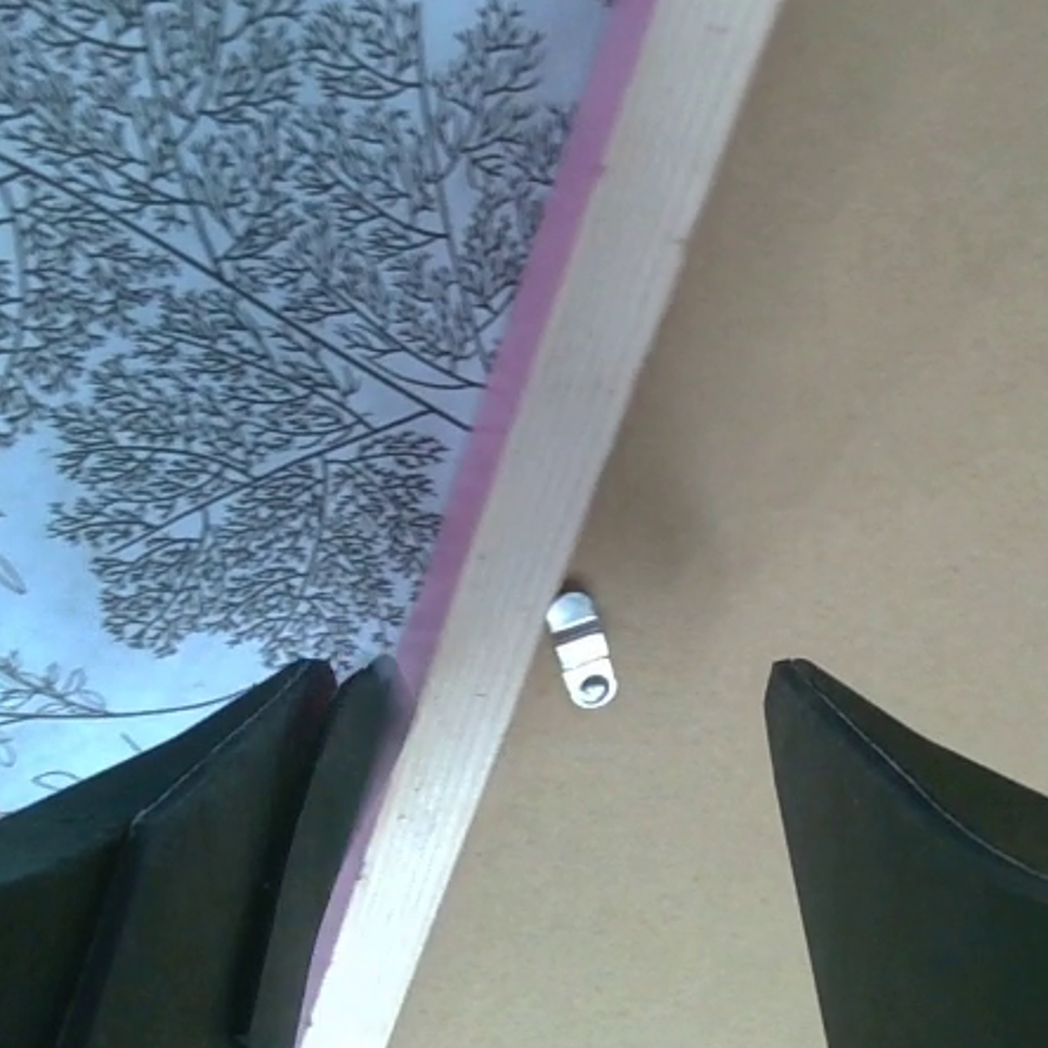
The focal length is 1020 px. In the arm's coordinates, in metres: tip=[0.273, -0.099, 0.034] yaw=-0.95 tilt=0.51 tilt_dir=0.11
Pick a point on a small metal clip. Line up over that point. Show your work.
Small metal clip: at (570, 614)
Where the gripper would land: (542, 640)
Offset right in the picture ≈ 0.008 m
Offset up in the picture ≈ -0.003 m
Picture right, in the arm's axes = (cos(yaw), sin(yaw)) = (cos(-0.95), sin(-0.95)) = (0.582, -0.813)
Picture up, in the arm's axes = (-sin(yaw), cos(yaw)) = (0.813, 0.582)
Move = offset right × picture right + offset up × picture up = 0.008 × (0.582, -0.813) + (-0.003) × (0.813, 0.582) = (0.002, -0.008) m
Target = tip + move = (0.273, -0.099) + (0.002, -0.008) = (0.275, -0.107) m
Length of the move = √(0.002² + (-0.008)²) = 0.008 m
Lined up to begin with (within 0.02 m)? 0.008 < 0.02, so yes
